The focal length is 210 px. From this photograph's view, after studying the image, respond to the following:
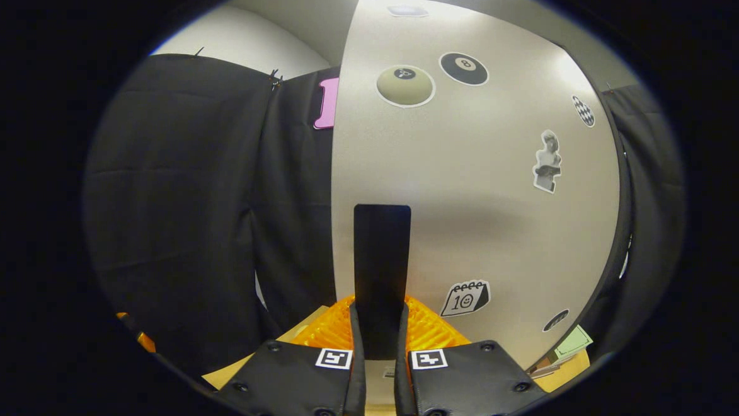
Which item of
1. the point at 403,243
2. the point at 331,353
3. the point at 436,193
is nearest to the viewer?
the point at 331,353

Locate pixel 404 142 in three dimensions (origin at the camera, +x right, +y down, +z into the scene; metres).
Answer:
(0.024, -0.052, 0.130)

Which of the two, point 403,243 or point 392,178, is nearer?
point 403,243

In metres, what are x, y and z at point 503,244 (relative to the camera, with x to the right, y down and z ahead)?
(0.098, 0.031, 0.121)

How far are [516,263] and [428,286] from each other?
7.3 centimetres

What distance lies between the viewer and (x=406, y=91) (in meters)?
0.13

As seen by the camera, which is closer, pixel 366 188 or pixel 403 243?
pixel 403 243

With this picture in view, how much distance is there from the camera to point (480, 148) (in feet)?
0.39

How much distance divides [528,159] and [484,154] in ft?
0.13

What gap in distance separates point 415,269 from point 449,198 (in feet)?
0.20

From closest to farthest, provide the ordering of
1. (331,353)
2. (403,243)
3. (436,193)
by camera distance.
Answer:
(331,353)
(403,243)
(436,193)

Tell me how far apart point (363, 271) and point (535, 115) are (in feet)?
0.61

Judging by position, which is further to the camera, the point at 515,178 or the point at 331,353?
the point at 515,178

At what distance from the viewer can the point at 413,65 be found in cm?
12.3

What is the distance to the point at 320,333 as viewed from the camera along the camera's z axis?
81mm

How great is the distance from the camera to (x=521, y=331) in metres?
0.12

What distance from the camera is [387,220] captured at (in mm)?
103

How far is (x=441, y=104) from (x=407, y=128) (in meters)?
0.04

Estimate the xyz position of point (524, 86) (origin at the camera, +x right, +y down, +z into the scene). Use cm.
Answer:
(12.9, -11.9, 10.0)

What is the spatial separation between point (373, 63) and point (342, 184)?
4.86 inches

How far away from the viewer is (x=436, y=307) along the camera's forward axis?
13.6cm

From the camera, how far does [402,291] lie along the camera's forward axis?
0.343 feet

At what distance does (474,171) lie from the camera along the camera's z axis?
12.2 cm
